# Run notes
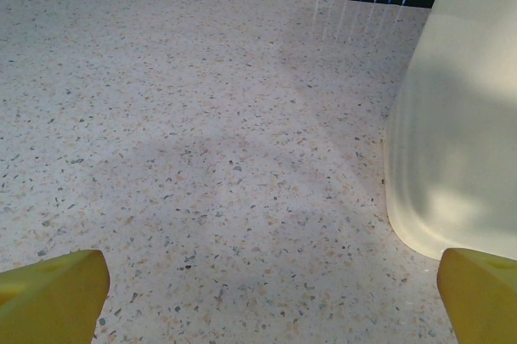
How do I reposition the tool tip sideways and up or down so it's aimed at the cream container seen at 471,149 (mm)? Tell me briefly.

Approximately 80 millimeters right and 12 millimeters up.

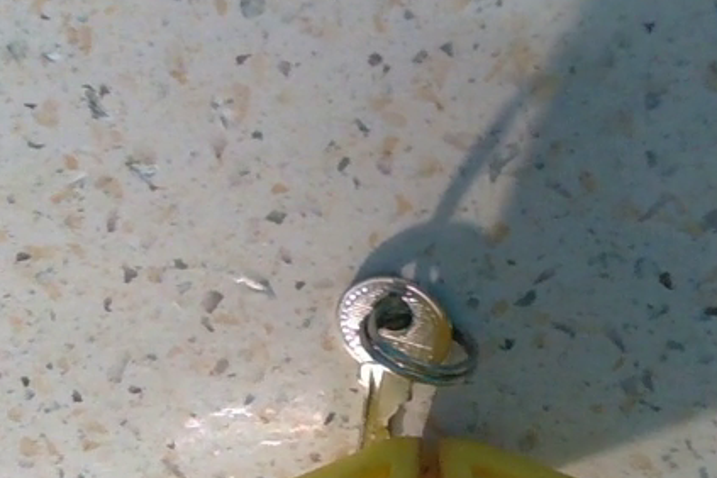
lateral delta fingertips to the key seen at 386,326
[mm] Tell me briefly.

Approximately 6 millimeters left.

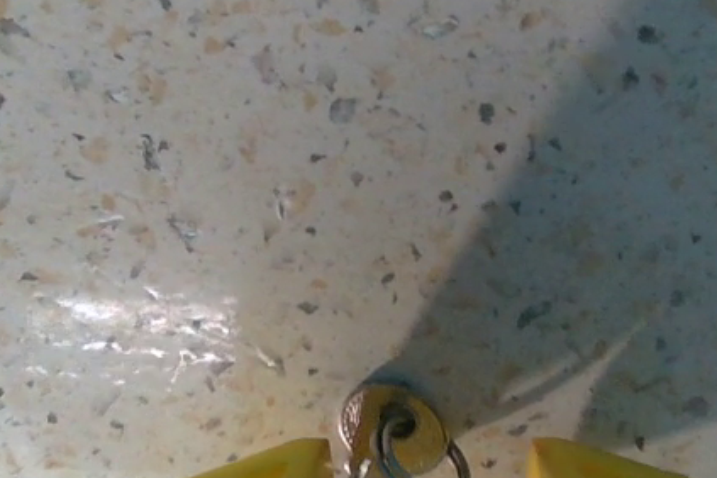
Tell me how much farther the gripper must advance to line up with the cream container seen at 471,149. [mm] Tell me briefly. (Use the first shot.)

Roughly 50 millimeters ahead of the tips.

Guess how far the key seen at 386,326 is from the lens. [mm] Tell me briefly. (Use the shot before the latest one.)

89 millimeters, roughly.

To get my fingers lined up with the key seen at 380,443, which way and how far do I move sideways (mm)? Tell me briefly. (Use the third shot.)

For the key seen at 380,443: 7 millimeters left.

